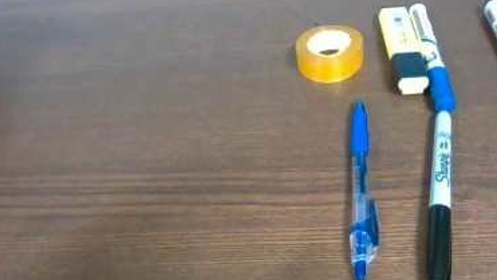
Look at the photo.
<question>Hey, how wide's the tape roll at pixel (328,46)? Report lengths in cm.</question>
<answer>5.3 cm</answer>
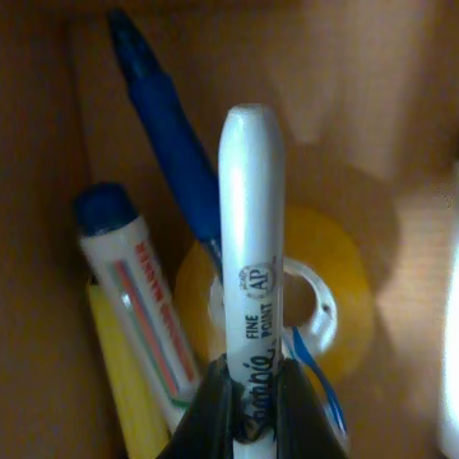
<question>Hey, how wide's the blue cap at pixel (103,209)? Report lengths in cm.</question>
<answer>1.2 cm</answer>
